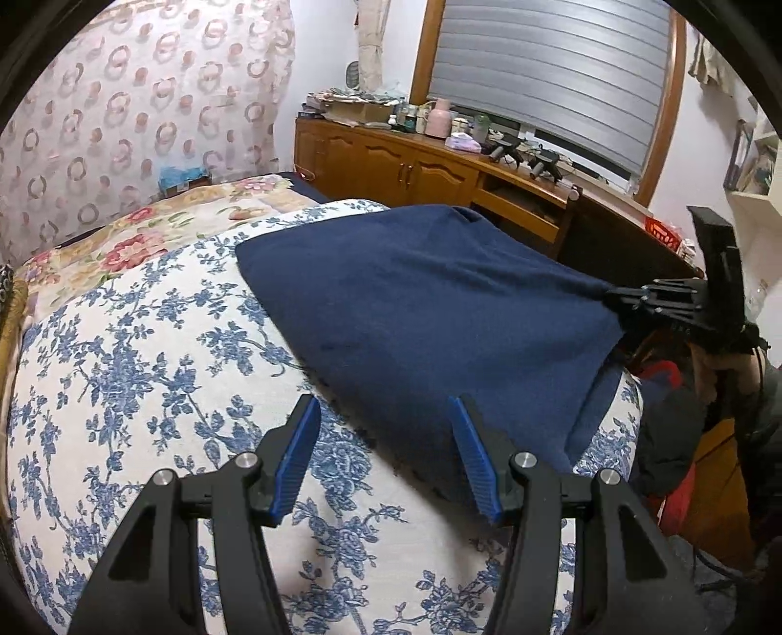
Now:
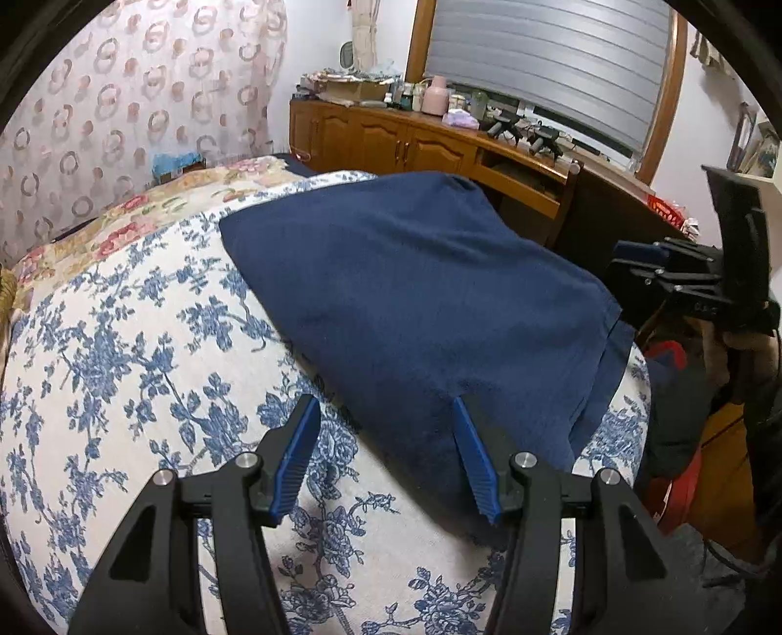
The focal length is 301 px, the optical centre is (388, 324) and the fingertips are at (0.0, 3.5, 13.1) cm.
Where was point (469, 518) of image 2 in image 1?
[471, 525]
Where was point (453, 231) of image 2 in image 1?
[459, 260]
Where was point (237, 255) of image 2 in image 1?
[253, 281]
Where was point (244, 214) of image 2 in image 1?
[259, 241]
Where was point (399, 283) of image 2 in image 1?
[410, 309]
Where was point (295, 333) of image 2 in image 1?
[312, 358]
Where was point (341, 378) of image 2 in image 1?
[356, 399]
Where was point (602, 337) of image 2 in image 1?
[601, 351]
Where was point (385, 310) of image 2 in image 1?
[397, 334]
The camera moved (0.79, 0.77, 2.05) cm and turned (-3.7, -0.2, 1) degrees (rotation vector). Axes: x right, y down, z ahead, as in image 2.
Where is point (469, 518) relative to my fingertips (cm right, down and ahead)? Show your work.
In image 1: (471, 525)
Lens distortion: too large to triangulate
Depth ≈ 11.9 cm
Right of the camera ≈ 3.9 cm
Down from the camera ≈ 9.3 cm
Offset = (right, down, depth) - fingertips = (3.9, 9.3, 11.9) - (0.0, 3.5, 13.1) = (3.9, 5.8, -1.2) cm
Between the fingers? no
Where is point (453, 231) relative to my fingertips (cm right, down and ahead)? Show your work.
In image 1: (459, 260)
Lens distortion: too large to triangulate
Depth ≈ 25.5 cm
Right of the camera ≈ 5.8 cm
Down from the camera ≈ -8.3 cm
Offset = (right, down, depth) - fingertips = (5.8, -8.3, 25.5) - (0.0, 3.5, 13.1) = (5.8, -11.8, 12.4) cm
Between the fingers? no
